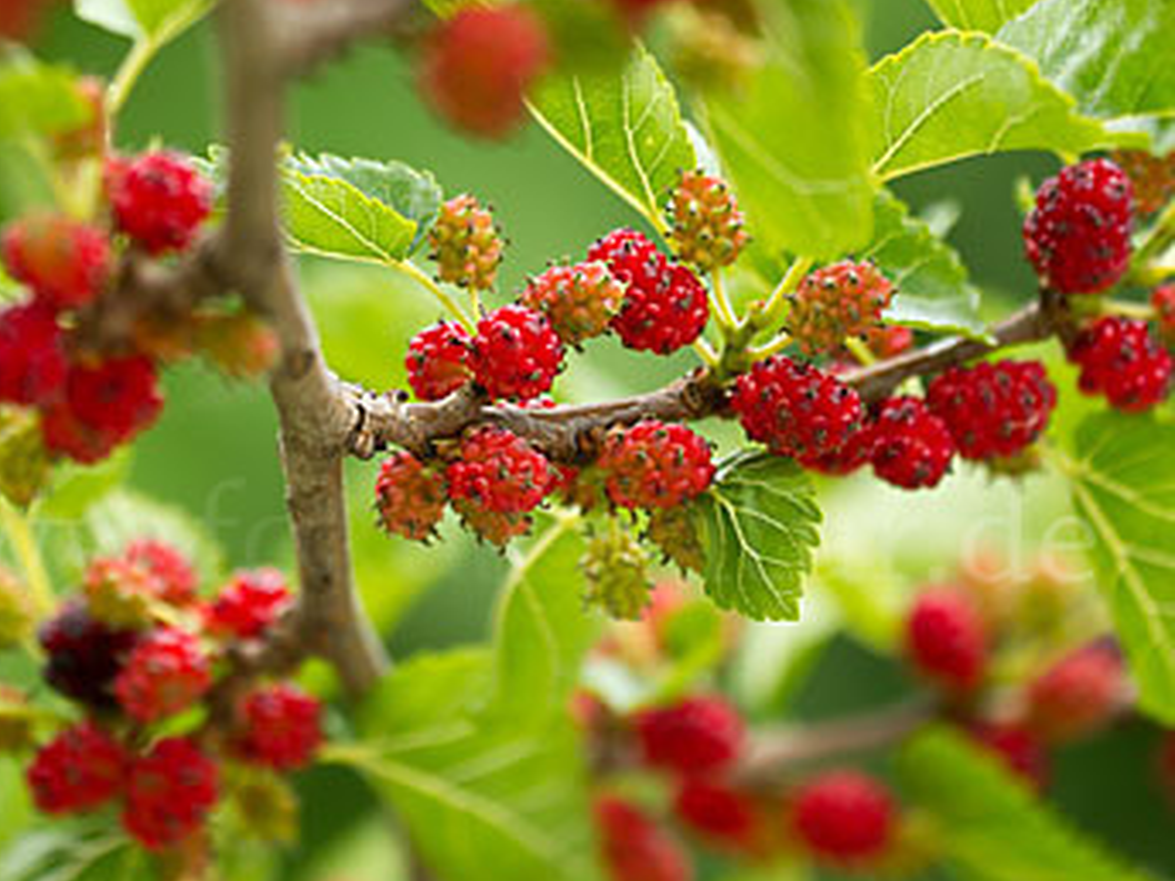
**Question:** Can I get the width of the unripe mulberry at (1081,227) (centimetres)?
**Answer:** approx. 1.1cm

